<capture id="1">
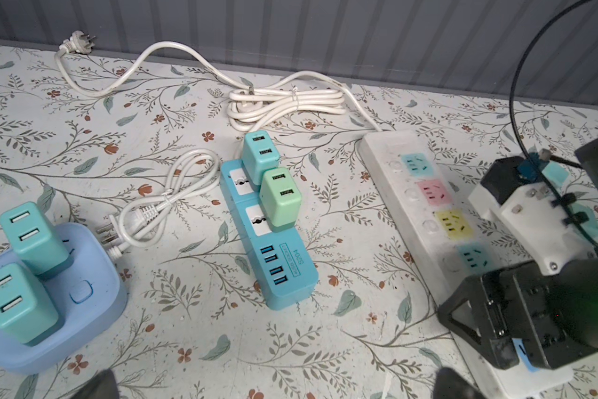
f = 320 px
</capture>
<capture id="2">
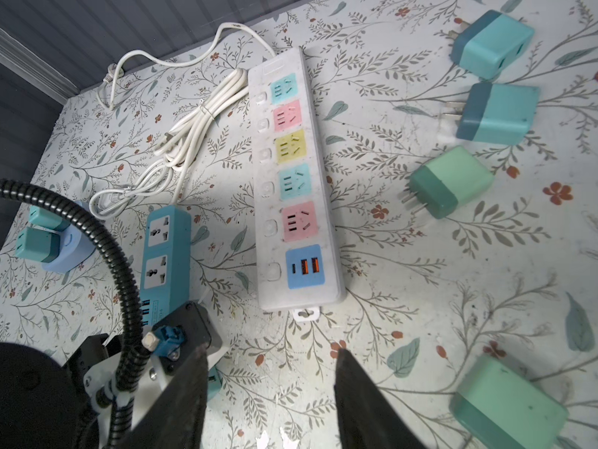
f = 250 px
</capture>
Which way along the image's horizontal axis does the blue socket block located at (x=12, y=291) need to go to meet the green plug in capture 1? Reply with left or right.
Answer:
right
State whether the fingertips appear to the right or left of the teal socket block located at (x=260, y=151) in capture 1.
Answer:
right
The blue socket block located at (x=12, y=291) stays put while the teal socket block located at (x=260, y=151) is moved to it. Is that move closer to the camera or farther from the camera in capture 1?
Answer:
closer
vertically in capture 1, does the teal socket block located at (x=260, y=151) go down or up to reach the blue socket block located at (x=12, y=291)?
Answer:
down
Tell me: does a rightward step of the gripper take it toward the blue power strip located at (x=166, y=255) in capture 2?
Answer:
no
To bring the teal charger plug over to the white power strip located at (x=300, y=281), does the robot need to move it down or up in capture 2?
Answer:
down
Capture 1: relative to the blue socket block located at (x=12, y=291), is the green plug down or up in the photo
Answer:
up
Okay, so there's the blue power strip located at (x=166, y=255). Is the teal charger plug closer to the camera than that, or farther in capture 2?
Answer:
closer
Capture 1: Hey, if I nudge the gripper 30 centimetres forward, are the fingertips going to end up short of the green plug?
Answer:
no
